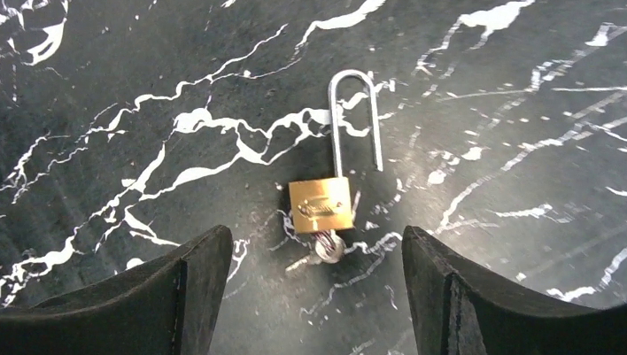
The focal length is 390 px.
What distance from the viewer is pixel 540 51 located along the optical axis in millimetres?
187

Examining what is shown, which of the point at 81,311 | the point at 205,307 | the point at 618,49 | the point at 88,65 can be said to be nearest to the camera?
the point at 81,311

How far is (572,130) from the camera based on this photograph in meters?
0.19

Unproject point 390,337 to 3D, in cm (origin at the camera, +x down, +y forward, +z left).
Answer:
(8.7, 20.3, -4.2)

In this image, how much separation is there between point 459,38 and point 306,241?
0.13 meters

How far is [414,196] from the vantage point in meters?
0.20

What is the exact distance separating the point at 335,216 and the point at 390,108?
0.06 meters

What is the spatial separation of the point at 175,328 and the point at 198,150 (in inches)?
4.94

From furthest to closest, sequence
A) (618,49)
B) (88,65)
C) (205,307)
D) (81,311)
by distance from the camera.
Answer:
(88,65), (618,49), (205,307), (81,311)

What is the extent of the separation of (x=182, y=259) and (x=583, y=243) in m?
0.20

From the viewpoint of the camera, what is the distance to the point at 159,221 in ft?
0.70

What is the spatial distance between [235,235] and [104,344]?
0.464 ft

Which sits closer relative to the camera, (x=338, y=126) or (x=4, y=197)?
(x=338, y=126)

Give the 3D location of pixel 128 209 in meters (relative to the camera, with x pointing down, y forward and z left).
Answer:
(0.018, 0.214, 0.101)

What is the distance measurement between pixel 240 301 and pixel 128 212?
0.08m

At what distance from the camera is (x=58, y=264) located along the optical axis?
0.723 ft

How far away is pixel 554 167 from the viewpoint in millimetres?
189

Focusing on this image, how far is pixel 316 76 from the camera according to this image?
0.20m

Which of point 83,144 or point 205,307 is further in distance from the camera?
point 83,144

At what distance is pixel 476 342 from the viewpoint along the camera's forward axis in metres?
0.07

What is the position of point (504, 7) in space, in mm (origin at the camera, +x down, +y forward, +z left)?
(-85, 187, -95)

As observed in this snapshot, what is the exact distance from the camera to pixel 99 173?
0.705 ft

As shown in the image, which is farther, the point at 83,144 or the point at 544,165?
the point at 83,144
